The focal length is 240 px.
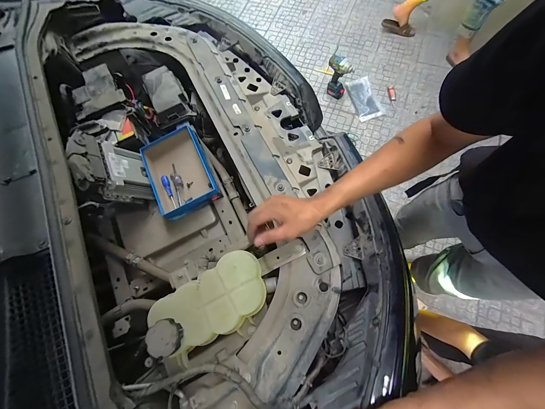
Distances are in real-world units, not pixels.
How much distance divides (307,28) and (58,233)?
217.5 cm

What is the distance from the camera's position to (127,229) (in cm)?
73.2

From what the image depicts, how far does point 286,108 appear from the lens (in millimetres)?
781

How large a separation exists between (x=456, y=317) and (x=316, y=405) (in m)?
1.14

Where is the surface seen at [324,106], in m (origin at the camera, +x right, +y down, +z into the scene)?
(0.362, -0.676, 1.658)

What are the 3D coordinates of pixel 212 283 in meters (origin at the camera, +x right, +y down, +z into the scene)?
(-0.125, 0.164, 0.497)

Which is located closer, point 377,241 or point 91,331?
point 91,331

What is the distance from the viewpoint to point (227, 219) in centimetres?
70.6

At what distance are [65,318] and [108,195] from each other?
0.967ft

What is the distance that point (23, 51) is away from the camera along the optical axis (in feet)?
2.20

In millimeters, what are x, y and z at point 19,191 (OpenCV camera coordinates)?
(-539, -28, 512)

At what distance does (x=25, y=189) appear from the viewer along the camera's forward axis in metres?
0.51

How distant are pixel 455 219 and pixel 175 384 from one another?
0.68 m

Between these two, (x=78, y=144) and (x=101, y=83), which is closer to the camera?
(x=78, y=144)

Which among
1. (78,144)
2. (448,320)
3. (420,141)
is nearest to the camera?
(420,141)

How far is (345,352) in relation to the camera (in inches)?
20.46

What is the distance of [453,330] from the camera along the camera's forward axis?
27.28 inches

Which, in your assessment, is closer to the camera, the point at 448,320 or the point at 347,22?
the point at 448,320

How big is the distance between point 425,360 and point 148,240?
1094mm

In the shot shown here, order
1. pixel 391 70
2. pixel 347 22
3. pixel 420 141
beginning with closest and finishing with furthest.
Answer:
pixel 420 141 < pixel 391 70 < pixel 347 22

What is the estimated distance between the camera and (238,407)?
47.3cm

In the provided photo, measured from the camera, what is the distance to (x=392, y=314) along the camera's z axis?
515 mm

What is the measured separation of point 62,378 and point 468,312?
1586mm
